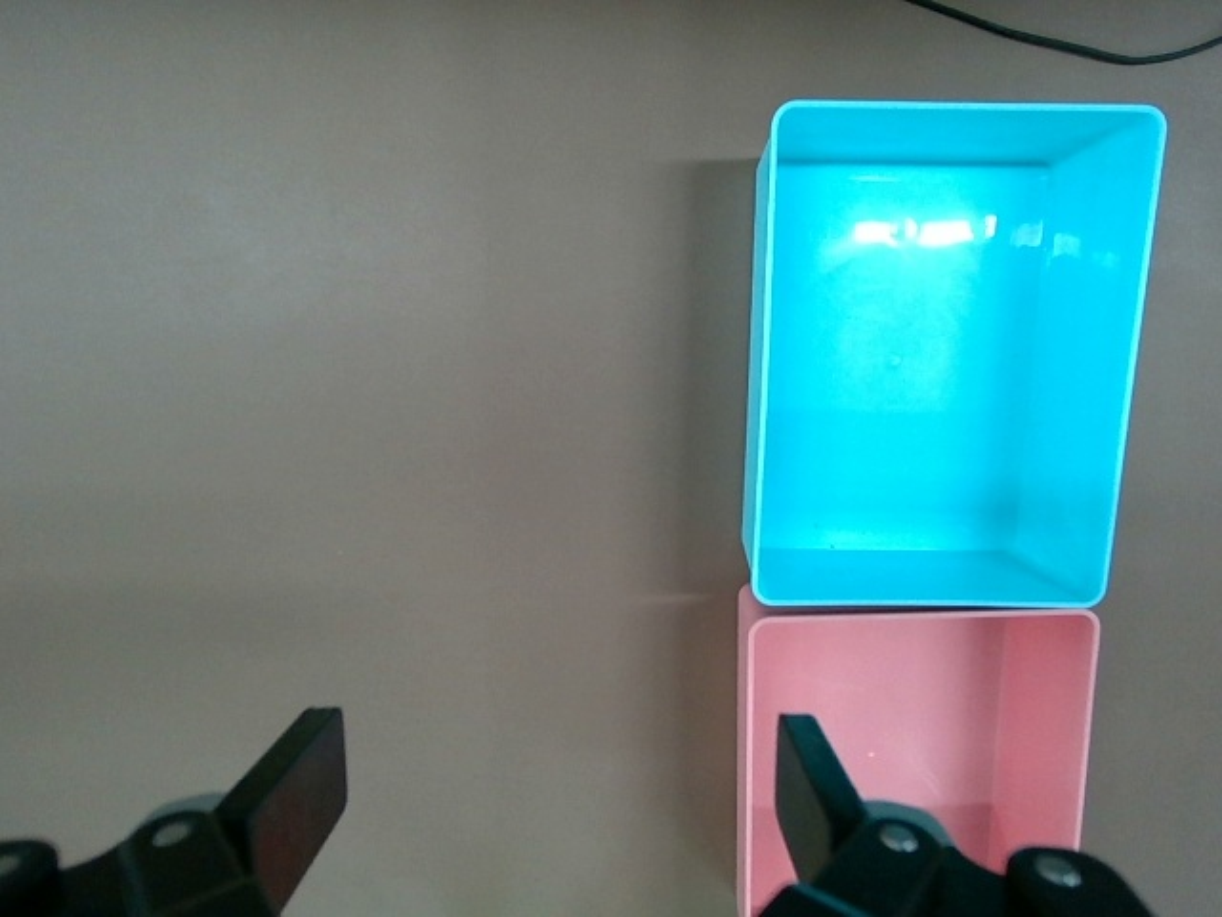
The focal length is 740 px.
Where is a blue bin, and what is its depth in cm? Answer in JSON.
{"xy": [951, 253], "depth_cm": 55.7}
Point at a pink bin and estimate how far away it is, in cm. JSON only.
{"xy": [951, 715], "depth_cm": 61.5}
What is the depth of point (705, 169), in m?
0.547
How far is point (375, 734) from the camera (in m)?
0.620
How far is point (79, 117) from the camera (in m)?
0.543
